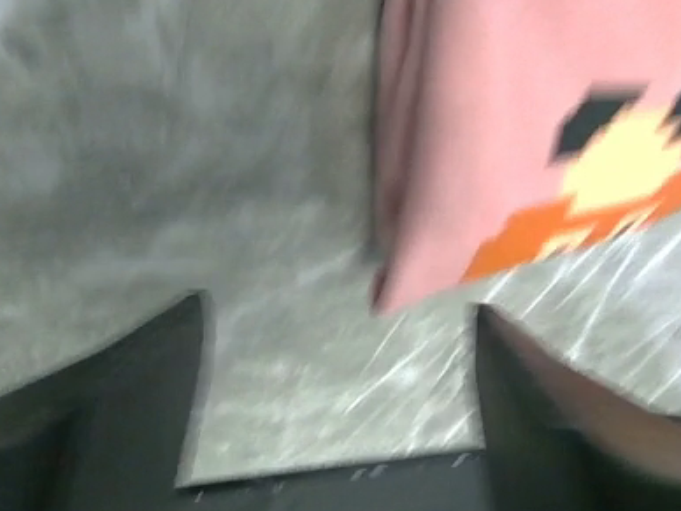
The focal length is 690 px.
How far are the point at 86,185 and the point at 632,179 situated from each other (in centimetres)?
16.6

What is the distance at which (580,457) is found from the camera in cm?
7.5

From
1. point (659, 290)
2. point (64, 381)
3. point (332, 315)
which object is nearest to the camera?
point (64, 381)

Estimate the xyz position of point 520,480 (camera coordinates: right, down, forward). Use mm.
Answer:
(27, 34, 104)

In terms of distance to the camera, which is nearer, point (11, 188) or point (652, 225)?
point (11, 188)

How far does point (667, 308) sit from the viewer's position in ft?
1.168

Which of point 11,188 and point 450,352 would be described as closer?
point 11,188

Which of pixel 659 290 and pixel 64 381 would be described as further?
pixel 659 290

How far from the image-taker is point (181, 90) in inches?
6.47

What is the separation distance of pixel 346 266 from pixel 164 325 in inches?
4.20

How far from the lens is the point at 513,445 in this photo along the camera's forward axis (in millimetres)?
108

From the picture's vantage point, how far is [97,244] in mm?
178

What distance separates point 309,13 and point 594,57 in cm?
7.7

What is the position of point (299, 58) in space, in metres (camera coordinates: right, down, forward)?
(-0.010, -0.050, 0.174)

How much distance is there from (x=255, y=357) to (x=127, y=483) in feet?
0.412

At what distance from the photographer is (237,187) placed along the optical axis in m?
0.188

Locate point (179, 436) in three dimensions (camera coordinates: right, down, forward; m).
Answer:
(-0.031, 0.035, 0.134)

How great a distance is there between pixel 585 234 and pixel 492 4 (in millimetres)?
99

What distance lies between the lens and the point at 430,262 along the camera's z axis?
7.77 inches

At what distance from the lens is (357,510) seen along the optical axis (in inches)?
12.43

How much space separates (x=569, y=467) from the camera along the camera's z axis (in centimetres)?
7.9

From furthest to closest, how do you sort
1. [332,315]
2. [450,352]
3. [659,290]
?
[659,290] > [450,352] > [332,315]
